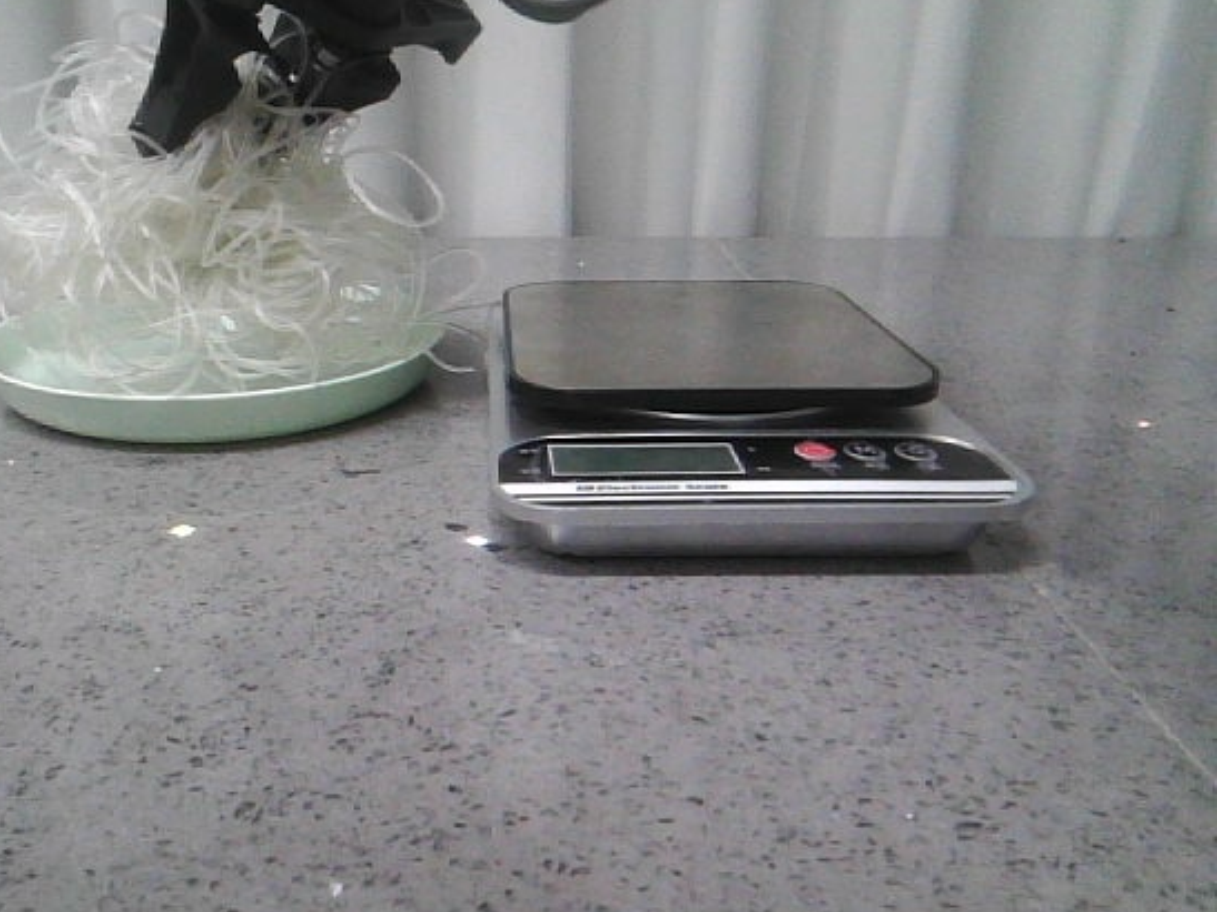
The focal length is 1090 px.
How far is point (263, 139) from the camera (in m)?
0.38
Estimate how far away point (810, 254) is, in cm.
82.2
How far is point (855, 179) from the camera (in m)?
0.81
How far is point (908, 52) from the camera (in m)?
0.72
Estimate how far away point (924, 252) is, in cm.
76.3
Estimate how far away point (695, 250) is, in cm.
76.8
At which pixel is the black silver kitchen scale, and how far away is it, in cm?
(697, 414), 34.0 cm
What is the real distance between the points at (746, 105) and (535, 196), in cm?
15.2
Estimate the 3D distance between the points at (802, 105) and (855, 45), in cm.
5.6
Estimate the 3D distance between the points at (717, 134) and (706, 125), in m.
0.01
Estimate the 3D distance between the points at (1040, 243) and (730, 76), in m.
0.28
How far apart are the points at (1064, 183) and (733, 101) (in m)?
0.27
